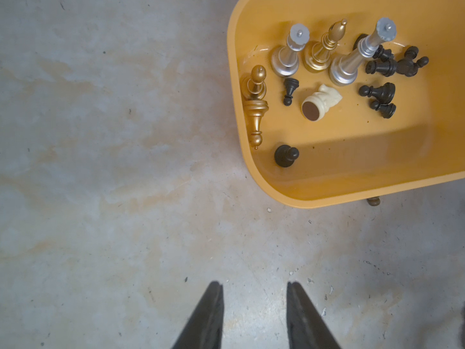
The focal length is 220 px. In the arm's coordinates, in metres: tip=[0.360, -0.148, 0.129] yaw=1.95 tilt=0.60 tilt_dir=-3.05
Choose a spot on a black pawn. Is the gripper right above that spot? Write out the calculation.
Black pawn: at (384, 93)
Where the gripper would land: (224, 233)
Error right in the image ≈ 0.164 m
Error up in the image ≈ 0.132 m
Image right, in the arm's axes = (cos(yaw), sin(yaw)) = (cos(1.95), sin(1.95)) = (-0.370, 0.929)
Image up, in the arm's axes = (-sin(yaw), cos(yaw)) = (-0.929, -0.370)
Move = error right × image right + error up × image up = 0.164 × (-0.370, 0.929) + 0.132 × (-0.929, -0.370) = (-0.183, 0.104) m
New position = tip + move = (0.360, -0.148) + (-0.183, 0.104) = (0.177, -0.044) m
Distance to move = √((-0.183)² + 0.104²) = 0.210 m
Lined up (within 0.02 m)? 0.210 ≥ 0.02, so no
